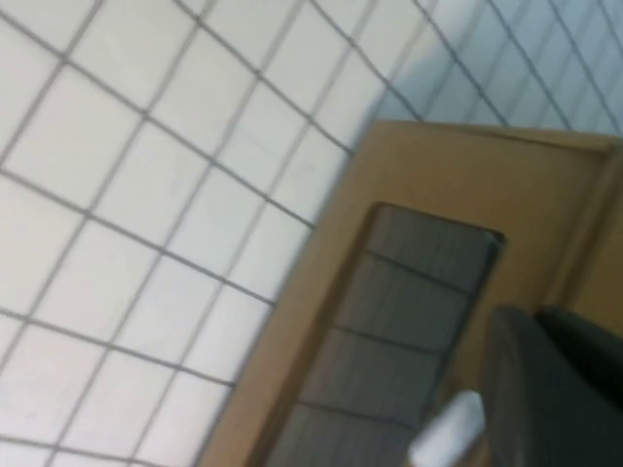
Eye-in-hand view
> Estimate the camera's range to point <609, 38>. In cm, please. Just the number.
55.1
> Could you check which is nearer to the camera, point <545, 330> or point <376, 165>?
point <545, 330>
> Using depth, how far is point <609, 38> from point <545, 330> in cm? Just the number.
55.3
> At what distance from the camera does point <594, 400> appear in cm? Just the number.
7.0
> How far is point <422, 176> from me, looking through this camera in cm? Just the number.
30.5
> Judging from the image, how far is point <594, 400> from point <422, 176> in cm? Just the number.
24.2
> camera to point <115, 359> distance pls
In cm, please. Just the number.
27.9
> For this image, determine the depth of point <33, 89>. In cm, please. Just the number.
23.0
